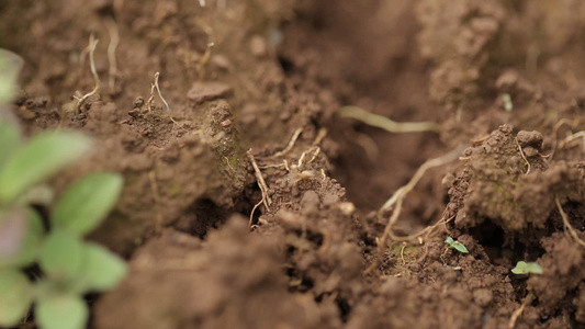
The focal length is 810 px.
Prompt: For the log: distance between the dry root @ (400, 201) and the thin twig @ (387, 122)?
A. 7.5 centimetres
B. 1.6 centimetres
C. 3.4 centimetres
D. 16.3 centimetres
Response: A

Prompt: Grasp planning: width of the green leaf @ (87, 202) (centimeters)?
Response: 1.6 centimetres

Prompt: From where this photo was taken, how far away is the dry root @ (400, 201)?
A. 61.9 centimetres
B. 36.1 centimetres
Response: B

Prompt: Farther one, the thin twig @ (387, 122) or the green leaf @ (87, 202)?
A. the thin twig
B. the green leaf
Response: A

